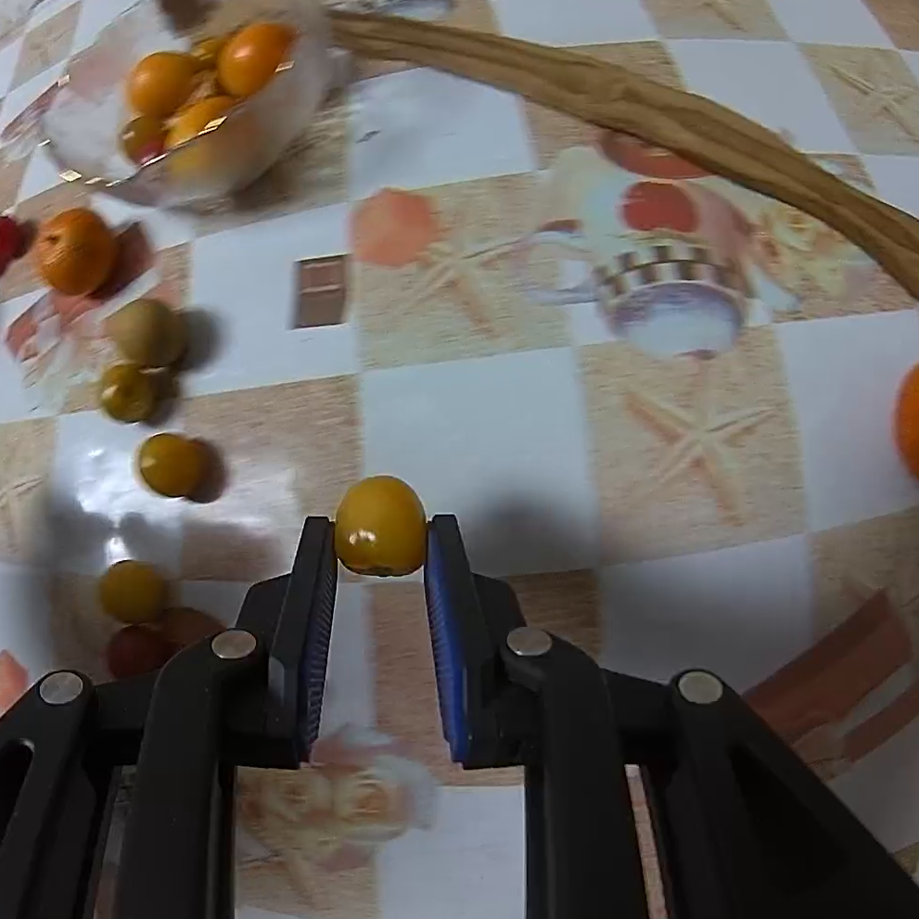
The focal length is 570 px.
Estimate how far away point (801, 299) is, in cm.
14.1
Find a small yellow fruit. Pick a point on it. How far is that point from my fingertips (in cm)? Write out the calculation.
Where the fingertips would meet: at (381, 549), depth ≈ 12.9 cm
Small yellow fruit: at (379, 525), depth ≈ 11.5 cm
Ahead = object depth - fingertip depth = 11.5 - 12.9 = -1.4 cm
Right of the fingertips ≈ 0.0 cm
Down from the fingertips ≈ -0.9 cm
Straight-line distance = √(ahead² + right² + down²) = √((-1.4)² + 0.0² + (-0.9)²) = 1.7 cm
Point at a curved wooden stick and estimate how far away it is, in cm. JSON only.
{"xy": [714, 130], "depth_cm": 15.2}
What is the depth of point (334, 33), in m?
0.213
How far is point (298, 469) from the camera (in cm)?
17.4
